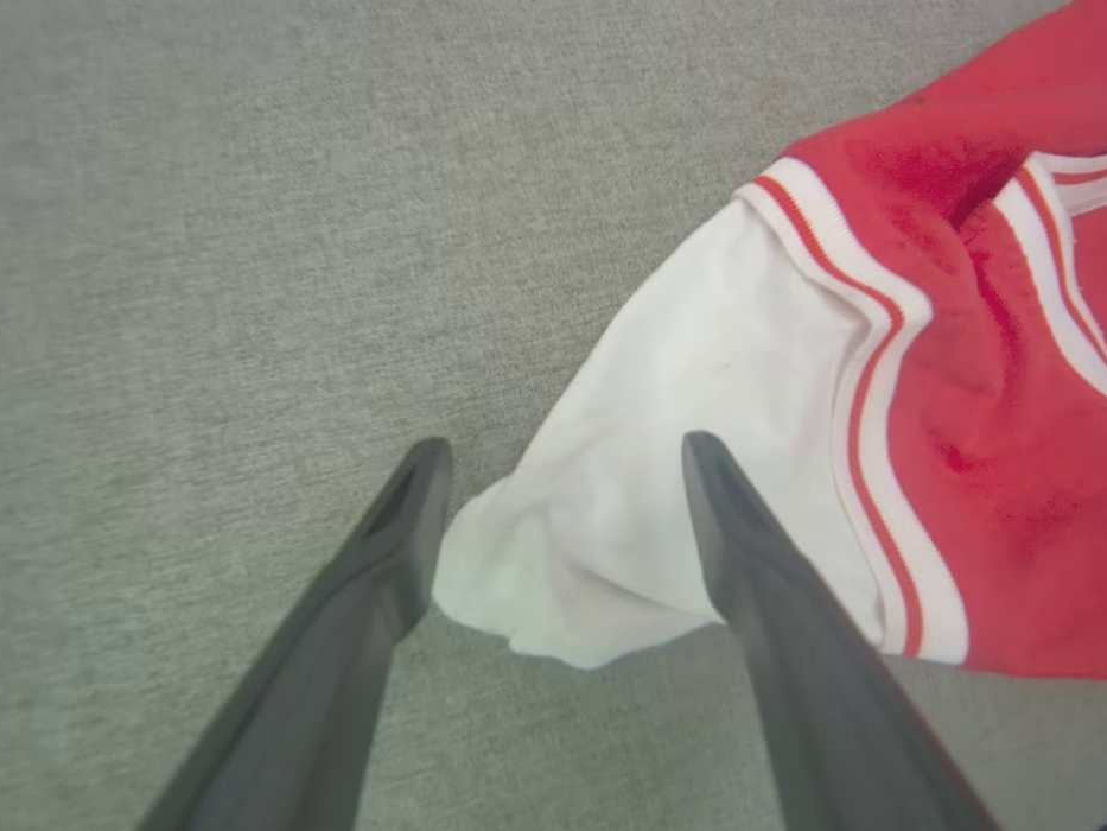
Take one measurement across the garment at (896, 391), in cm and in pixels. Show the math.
True span ≈ 13.9 cm
Edge pixels: (896, 105), (896, 652)
Apparent span = 652 - 105 = 547 px
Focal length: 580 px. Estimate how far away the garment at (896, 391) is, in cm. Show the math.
Distance = focal length × true span / apparent span = 580 × 13.9 / 547 = 14.7 cm
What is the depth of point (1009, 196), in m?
0.150
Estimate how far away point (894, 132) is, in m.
0.146
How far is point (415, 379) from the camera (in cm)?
14.3
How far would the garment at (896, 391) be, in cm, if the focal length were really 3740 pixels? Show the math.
Distance = focal length × true span / apparent span = 3740 × 13.9 / 547 = 95.0 cm
